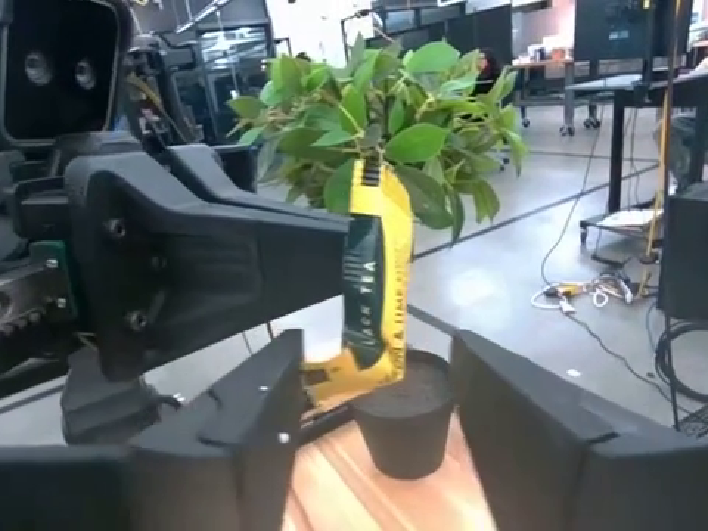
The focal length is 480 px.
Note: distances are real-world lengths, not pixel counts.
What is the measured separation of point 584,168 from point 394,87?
4.968 meters

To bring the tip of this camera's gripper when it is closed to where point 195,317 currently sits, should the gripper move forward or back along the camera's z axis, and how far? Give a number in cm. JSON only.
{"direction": "forward", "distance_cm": 1.9}

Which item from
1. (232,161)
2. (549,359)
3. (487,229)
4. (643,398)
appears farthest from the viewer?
(487,229)

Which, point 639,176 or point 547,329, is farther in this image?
point 639,176

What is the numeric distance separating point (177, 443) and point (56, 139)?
131mm

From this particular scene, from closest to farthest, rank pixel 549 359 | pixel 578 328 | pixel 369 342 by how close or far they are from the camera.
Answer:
pixel 369 342 → pixel 549 359 → pixel 578 328

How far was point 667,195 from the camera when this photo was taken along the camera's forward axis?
83.67 inches

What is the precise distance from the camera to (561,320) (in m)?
2.333

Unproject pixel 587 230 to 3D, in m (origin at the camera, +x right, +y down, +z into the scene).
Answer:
(1.535, -0.228, 3.183)

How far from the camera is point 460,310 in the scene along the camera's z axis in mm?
2580

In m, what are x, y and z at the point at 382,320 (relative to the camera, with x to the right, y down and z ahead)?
(0.006, 0.012, 0.105)

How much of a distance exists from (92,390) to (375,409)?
10.51 inches

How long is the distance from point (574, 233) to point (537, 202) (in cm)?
80.2

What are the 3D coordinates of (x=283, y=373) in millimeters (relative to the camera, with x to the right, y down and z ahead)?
(-12, 18, 79)

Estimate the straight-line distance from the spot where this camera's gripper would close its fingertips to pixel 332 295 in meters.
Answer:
0.026

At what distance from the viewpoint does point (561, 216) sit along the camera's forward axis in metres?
3.661

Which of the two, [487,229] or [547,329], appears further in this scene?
[487,229]

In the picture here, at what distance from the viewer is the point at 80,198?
0.109 metres

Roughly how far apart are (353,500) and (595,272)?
2.651 m

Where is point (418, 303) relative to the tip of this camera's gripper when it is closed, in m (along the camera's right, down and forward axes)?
(0.354, 0.194, 2.613)

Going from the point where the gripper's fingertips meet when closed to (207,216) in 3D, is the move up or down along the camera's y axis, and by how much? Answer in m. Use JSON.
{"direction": "up", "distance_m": 0.032}

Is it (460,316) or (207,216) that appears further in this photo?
(460,316)

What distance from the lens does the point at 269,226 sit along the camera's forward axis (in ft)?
0.407

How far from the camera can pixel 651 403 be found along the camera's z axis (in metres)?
1.743

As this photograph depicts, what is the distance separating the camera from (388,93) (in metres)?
0.351

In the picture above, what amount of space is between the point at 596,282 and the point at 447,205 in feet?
8.488

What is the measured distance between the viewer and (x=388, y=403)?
0.485 meters
